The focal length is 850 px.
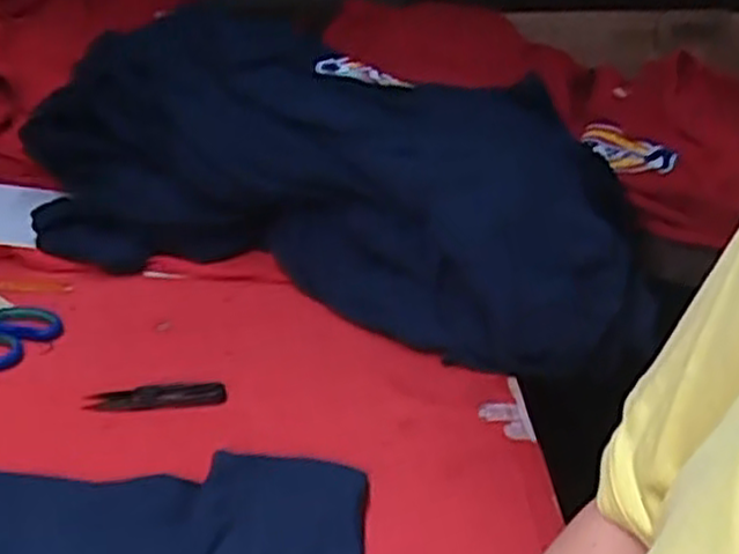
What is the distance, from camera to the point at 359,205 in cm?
72.6

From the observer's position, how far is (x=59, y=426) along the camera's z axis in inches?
23.22

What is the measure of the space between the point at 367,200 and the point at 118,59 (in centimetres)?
28.8

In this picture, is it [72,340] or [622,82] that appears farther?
[622,82]

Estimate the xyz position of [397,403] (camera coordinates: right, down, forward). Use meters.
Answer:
(0.020, 0.091, 0.616)

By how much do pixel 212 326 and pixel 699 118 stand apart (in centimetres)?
71.2

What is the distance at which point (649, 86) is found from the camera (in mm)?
1144

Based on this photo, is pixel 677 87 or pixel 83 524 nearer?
pixel 83 524

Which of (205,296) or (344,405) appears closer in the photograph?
(344,405)

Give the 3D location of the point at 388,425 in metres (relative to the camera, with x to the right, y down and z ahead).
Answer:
(0.013, 0.104, 0.599)

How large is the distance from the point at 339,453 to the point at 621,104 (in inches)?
30.07

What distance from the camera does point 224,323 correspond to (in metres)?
0.712

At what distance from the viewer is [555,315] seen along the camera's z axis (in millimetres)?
656

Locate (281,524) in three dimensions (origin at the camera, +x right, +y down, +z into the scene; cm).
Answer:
(-5.2, 14.7, 50.8)

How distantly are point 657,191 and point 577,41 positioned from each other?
346mm

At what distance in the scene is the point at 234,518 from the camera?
0.511m

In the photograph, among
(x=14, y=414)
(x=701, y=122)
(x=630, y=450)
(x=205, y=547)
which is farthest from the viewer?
(x=701, y=122)

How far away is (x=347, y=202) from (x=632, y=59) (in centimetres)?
67.5

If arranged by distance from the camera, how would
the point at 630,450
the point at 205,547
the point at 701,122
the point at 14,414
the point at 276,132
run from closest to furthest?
the point at 630,450
the point at 205,547
the point at 14,414
the point at 276,132
the point at 701,122

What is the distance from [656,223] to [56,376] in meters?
0.672

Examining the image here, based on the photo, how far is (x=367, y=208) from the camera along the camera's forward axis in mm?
725

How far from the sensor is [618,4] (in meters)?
1.364

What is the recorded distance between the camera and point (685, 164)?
3.408ft
